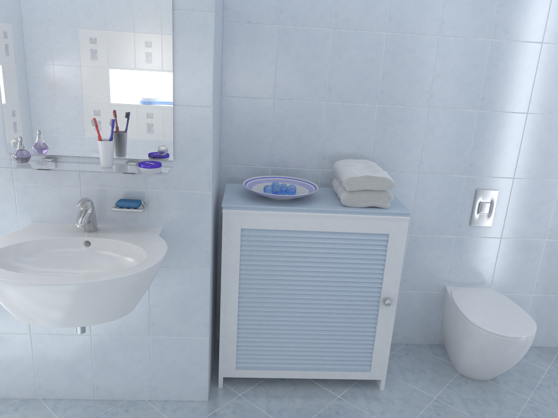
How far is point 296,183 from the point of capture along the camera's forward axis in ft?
7.60

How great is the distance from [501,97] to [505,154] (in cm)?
29

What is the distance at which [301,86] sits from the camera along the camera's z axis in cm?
231

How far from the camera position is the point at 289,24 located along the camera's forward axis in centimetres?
222

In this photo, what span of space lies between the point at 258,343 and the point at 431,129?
4.40 feet

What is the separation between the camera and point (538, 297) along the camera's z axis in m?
2.73

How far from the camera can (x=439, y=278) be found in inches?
105

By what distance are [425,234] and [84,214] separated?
1.70 m

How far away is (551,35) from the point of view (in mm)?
2298

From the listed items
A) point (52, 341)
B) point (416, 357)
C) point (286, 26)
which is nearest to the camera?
point (52, 341)

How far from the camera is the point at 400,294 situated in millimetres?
2679

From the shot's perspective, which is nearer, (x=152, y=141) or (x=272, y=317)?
(x=152, y=141)

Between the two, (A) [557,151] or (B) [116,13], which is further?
(A) [557,151]

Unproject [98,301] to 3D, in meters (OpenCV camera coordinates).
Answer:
(-0.57, 0.29, 1.53)

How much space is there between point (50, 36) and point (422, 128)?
1685 mm

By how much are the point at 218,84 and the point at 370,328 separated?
1.31m

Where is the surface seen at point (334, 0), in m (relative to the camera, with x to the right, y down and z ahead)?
(0.25, -0.95, 2.20)

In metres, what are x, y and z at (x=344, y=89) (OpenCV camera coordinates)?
(0.31, -0.58, 2.32)

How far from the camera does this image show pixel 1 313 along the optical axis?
2.04 meters

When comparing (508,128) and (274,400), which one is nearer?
(274,400)

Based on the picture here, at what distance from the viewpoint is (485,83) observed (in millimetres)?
2350

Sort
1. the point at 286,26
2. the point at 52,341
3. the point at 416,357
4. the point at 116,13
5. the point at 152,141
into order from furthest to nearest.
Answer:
the point at 416,357
the point at 286,26
the point at 52,341
the point at 152,141
the point at 116,13

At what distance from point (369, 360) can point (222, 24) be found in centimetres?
171
